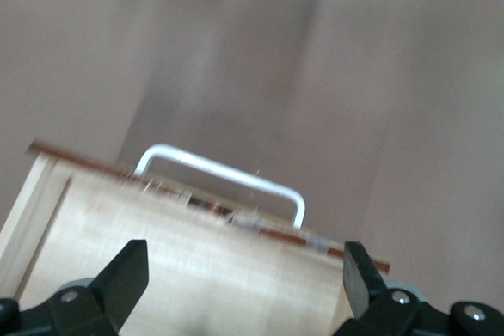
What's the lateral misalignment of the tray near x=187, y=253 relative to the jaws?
Estimate: 72 mm left.
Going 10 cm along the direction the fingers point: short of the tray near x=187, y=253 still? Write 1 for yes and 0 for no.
1
